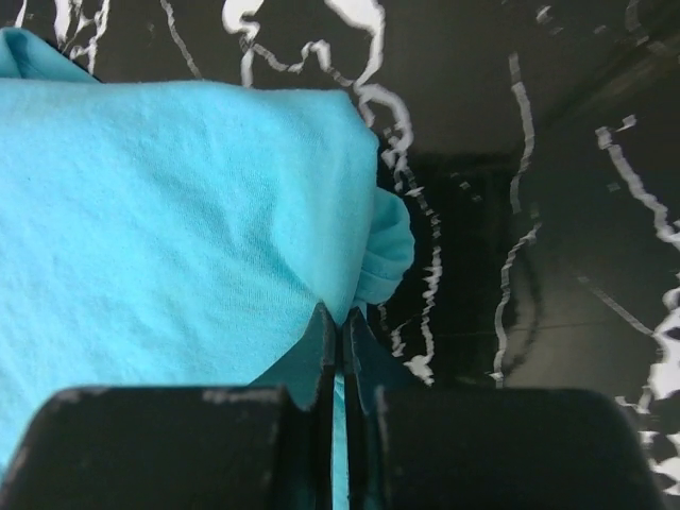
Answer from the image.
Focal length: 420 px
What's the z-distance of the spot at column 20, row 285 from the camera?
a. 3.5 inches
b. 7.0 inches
b
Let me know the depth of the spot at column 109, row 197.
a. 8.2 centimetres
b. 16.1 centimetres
b
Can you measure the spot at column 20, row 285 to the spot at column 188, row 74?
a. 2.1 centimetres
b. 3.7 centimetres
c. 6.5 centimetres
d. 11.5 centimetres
d
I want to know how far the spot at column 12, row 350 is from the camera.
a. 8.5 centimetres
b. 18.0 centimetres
b
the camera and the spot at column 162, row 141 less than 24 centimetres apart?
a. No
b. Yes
b
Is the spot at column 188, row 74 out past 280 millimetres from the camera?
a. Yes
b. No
b
